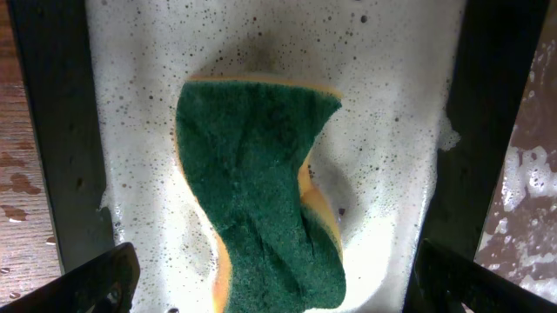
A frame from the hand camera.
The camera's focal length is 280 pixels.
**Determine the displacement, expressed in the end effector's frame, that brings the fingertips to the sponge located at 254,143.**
Left by 1.0 centimetres, then up by 2.6 centimetres, then forward by 3.7 centimetres

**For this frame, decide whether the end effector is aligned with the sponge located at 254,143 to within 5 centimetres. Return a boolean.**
True

